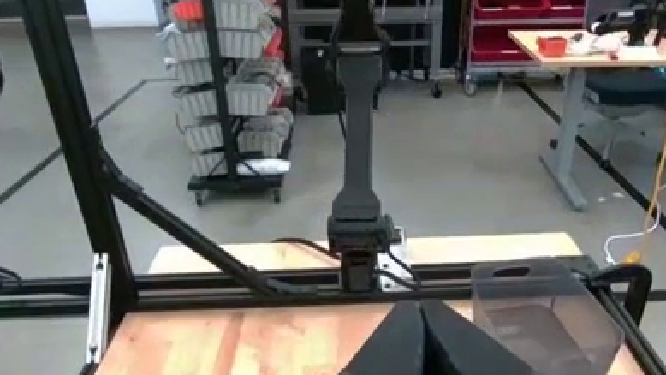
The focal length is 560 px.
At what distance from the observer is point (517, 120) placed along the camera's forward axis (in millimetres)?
3648

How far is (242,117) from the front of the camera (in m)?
2.814

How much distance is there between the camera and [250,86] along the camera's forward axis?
2.702 metres

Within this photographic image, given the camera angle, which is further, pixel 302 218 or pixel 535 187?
pixel 535 187

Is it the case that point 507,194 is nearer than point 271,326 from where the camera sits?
No

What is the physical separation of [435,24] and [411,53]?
301mm

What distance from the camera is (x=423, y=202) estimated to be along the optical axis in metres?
2.703

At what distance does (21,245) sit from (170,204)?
66.3 cm

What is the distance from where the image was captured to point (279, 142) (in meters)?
2.955

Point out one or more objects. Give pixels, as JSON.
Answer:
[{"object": "clear bin", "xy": [540, 319]}]

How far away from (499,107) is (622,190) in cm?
133.0

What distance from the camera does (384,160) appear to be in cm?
318.0

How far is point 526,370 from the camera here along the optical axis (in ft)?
0.236

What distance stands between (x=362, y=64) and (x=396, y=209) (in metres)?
1.925

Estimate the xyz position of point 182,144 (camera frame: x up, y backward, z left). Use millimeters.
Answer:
(251, -3403, 896)

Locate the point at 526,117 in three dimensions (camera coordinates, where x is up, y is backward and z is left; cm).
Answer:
(46.9, -370.6, -130.3)

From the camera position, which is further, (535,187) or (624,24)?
(535,187)

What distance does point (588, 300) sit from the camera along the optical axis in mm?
695
